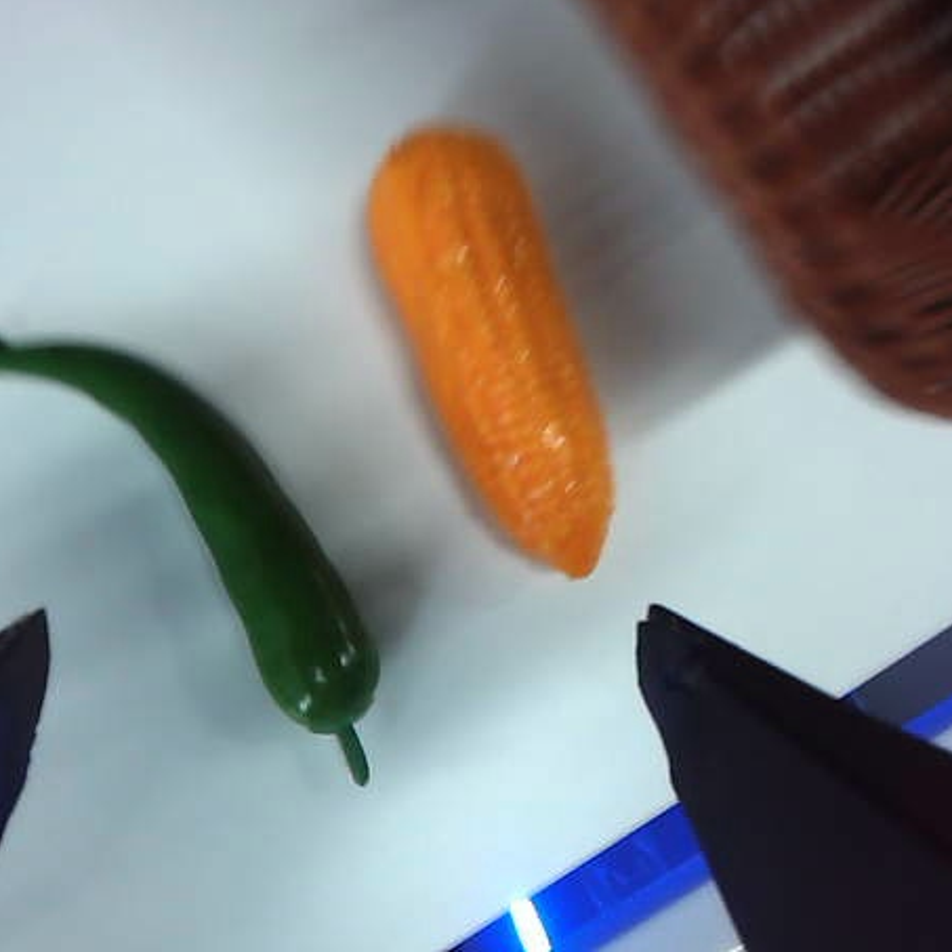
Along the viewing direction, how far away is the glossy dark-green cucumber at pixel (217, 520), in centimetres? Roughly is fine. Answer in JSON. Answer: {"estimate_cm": 26}
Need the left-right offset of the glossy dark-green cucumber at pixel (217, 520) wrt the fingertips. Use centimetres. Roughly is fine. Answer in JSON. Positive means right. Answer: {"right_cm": -4}
